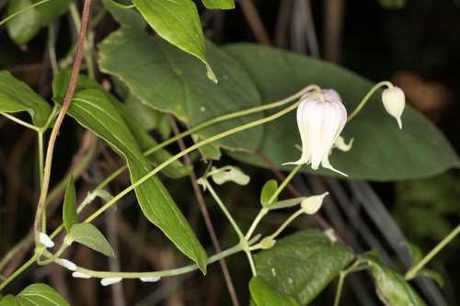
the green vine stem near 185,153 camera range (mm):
251
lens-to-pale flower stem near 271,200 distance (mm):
276
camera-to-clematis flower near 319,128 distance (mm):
248
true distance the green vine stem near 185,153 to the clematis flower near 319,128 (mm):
38
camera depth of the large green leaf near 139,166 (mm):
250
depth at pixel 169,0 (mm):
236
